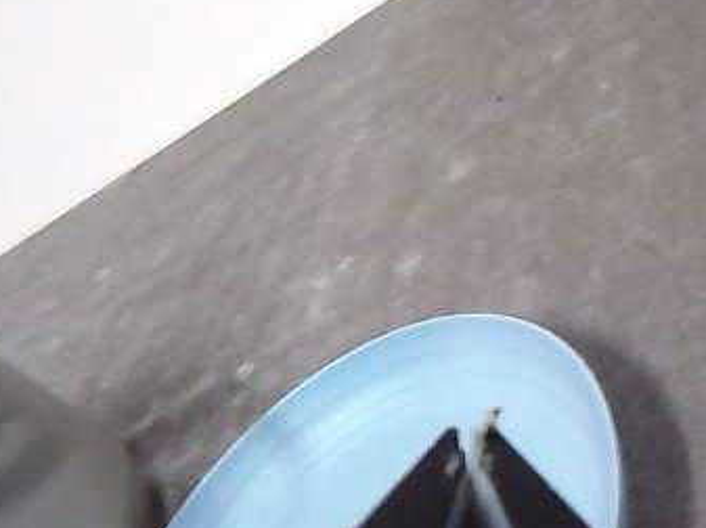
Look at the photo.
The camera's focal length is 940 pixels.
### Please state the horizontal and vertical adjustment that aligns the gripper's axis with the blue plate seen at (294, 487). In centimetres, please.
6.6 to the left and 13.4 down

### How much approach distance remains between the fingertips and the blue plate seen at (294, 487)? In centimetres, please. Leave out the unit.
18.8

